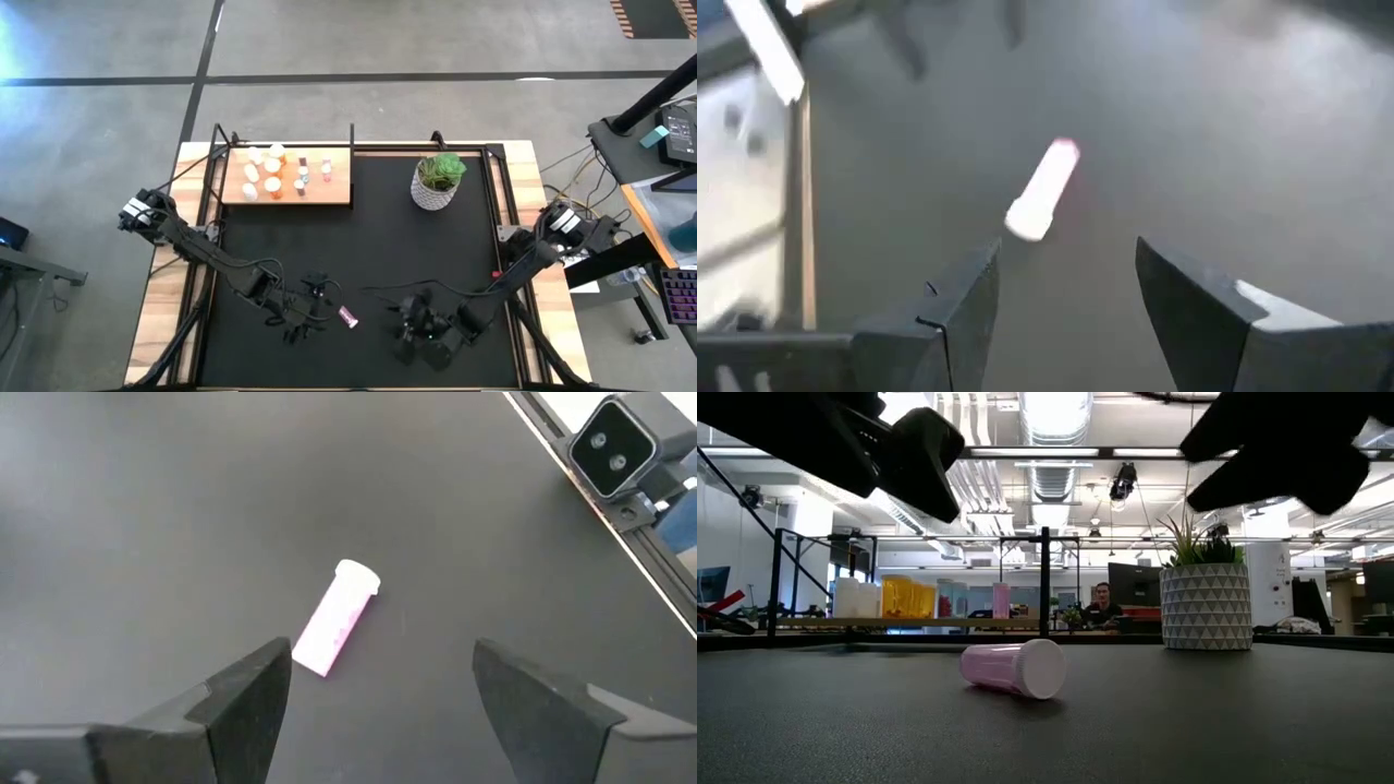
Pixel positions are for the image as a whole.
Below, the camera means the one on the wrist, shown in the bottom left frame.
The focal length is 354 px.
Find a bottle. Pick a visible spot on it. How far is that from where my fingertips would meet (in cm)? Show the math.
Where the fingertips would meet: at (384, 652), depth ~ 11.0 cm
Bottle: at (339, 615), depth ~ 19.3 cm
Ahead = object depth - fingertip depth = 19.3 - 11.0 = 8.3 cm
Right of the fingertips ~ -1.7 cm
Down from the fingertips ~ -0.6 cm
Total distance = sqrt(ahead**2 + right**2 + down**2) = sqrt(8.3**2 + (-1.7)**2 + (-0.6)**2) = 8.5 cm
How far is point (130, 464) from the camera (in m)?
0.271
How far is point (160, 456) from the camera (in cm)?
27.2
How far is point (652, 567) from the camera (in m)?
0.206
